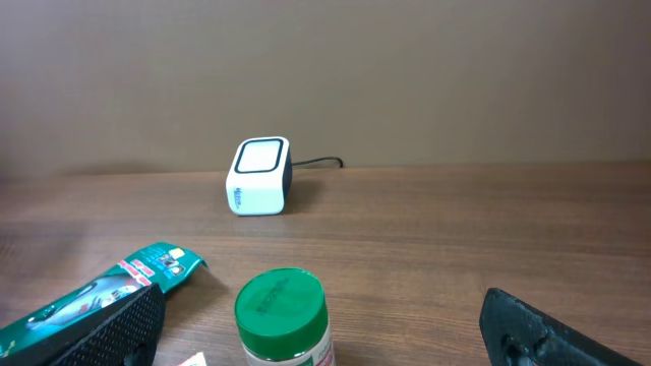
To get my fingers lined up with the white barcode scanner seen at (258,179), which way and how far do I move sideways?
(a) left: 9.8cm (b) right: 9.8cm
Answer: (a)
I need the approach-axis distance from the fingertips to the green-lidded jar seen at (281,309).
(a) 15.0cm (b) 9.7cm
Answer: (b)
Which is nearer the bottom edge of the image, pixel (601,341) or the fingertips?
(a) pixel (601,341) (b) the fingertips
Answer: (a)
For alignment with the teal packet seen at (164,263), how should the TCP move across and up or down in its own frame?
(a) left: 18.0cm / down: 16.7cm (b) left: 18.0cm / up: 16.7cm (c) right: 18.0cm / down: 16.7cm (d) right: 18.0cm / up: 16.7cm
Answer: (a)
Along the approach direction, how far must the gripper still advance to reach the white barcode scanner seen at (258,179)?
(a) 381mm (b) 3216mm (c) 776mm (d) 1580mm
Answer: (a)
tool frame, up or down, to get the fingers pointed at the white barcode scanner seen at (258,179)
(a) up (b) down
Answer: (b)
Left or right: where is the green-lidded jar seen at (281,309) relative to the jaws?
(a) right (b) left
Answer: (b)
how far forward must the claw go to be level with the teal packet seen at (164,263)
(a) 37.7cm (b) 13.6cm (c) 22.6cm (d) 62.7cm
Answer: (c)
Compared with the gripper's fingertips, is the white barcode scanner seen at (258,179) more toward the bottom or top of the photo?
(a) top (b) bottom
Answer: (a)
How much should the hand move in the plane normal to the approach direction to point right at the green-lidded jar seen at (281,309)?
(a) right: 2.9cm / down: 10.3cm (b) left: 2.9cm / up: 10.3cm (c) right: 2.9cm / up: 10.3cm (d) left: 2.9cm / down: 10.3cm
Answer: (d)
